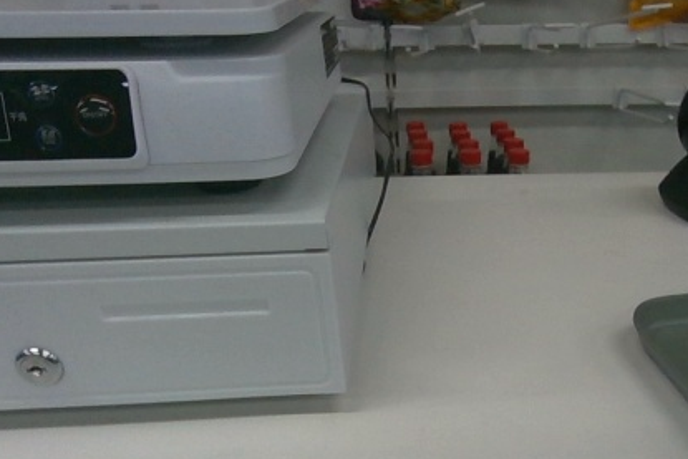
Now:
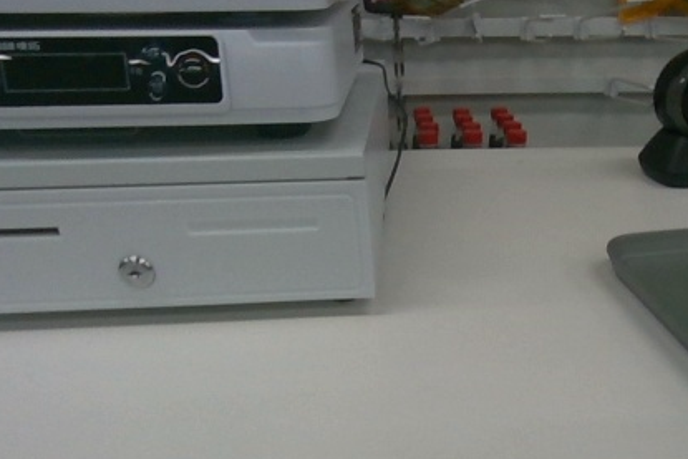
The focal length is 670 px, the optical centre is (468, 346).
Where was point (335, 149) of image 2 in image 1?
[291, 212]
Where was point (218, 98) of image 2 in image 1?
[130, 150]
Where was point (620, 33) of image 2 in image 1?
[631, 42]
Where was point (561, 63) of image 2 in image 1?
[566, 74]
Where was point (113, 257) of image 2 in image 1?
[8, 349]
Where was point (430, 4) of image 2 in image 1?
[423, 10]
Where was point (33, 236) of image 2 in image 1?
out of view
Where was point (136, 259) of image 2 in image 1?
[38, 351]
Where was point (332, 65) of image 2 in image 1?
[284, 105]
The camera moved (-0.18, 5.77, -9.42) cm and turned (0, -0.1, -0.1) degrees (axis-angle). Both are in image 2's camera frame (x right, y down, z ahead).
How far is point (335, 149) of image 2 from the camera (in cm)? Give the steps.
Match in image 1: (291, 212)
Lens distortion: small
Corrected for the turn = (291, 212) rotated by (0, 0.1, 0.1) degrees = (292, 212)
Disparity in y = 212 - 149 = 63 px
Pixels from centre = 212 - 346 = -134 px
Depth = (focal length × move down - pixels from centre × move ahead) / disparity = (670 × 5.77 - (-134) × (-9.42)) / 63 = (3865.9 - 1262.28) / 63 = 2603.62 / 63 = 41.3 cm
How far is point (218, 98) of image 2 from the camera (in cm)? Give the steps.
Match in image 1: (130, 150)
Lens distortion: small
Corrected for the turn = (130, 150) rotated by (0, 0.1, 0.1) degrees = (132, 150)
Disparity in x = 132 - 218 = -86 px
Pixels from centre = 132 - 468 = -336 px
Depth = (focal length × move right - pixels from centre × move ahead) / disparity = (670 × (-0.18) - (-336) × (-9.42)) / (-86) = (-120.6 - 3165.12) / (-86) = -3285.72 / (-86) = 38.2 cm
